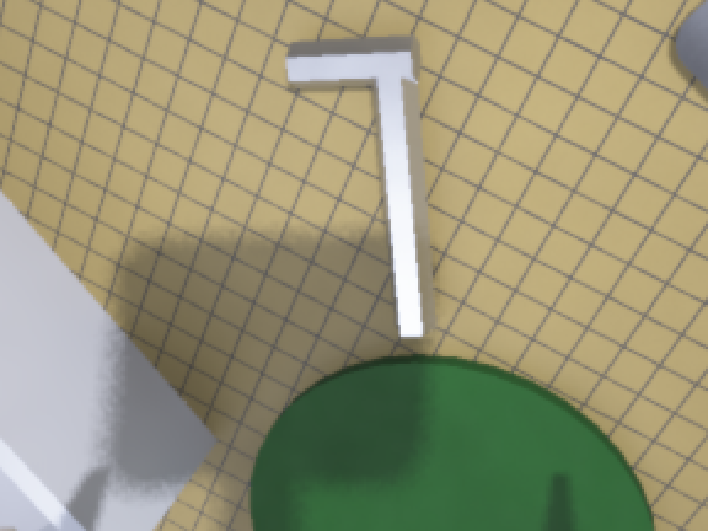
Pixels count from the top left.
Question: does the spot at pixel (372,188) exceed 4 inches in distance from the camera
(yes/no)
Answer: yes

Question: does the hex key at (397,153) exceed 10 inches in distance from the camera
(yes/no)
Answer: no

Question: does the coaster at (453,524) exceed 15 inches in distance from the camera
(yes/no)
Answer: no

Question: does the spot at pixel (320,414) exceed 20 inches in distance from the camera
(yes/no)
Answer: no

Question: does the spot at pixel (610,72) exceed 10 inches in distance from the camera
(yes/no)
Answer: no

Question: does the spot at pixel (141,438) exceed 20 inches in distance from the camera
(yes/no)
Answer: no

